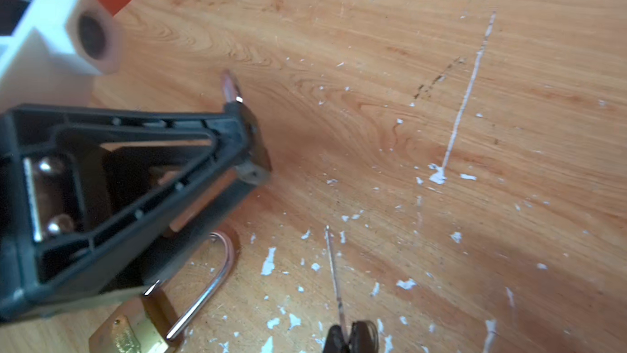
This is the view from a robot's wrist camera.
How much space is there between your fingertips and the spot @ (334, 274) (cm)?
12.1
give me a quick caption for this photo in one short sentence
a black gripper jaw hovers over a scuffed wood-grain surface with a padlock on it.
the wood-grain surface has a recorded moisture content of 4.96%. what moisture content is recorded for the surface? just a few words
4.96% moisture content
Am I, at my fingertips, closer than 30 centimetres to the brass padlock @ (128, 350)?
Yep.
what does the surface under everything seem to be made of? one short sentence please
it looks like wood, or something with a wood-grain finish.
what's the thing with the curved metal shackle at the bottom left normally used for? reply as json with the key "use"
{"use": "locking things shut"}
